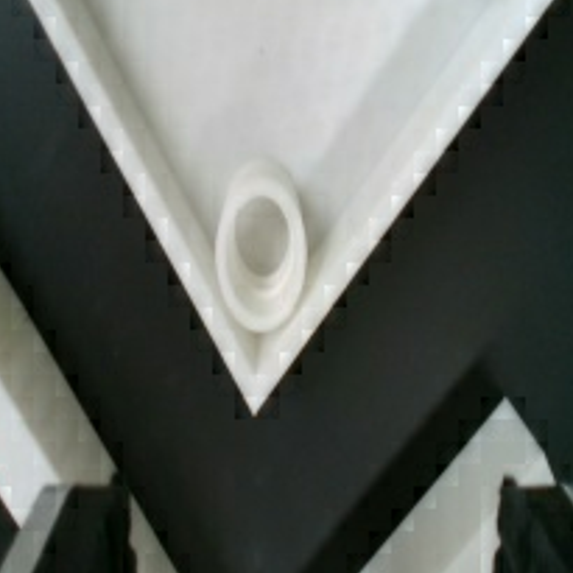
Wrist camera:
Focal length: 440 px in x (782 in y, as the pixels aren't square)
Quick one: depth of pixel [272, 252]? Round it. Say it as you would aloud.

Eighteen centimetres.

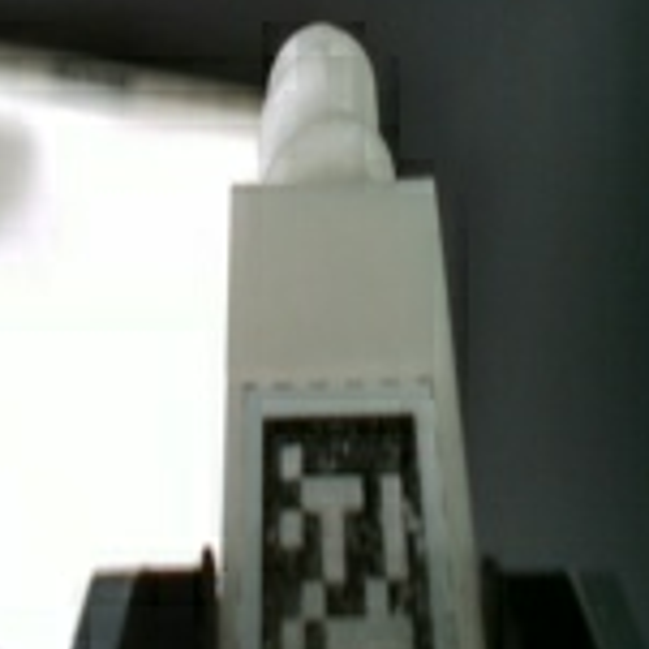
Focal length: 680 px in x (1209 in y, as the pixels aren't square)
Quick one: depth of pixel [148, 333]? Round it. Say it as you would aloud.

Twenty-two centimetres.

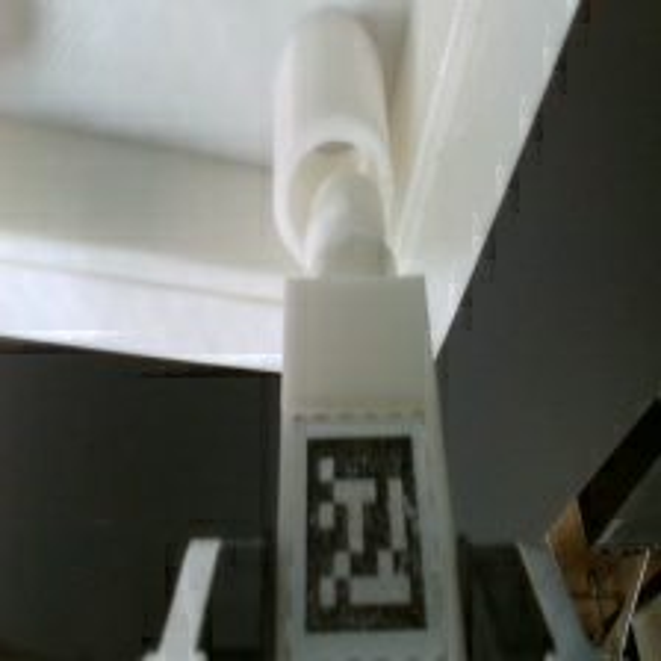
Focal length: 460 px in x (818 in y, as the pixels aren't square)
Quick one: depth of pixel [376, 529]? Round it. Say it as you would aloud.

Seven centimetres.

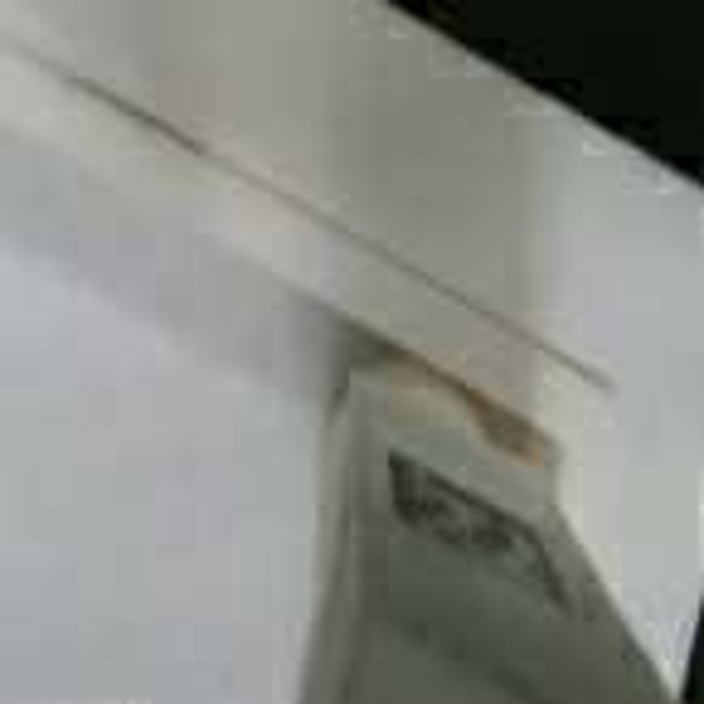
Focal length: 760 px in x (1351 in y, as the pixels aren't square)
Quick one: depth of pixel [99, 478]? Round it. Say it as you would aloud.

Fourteen centimetres.

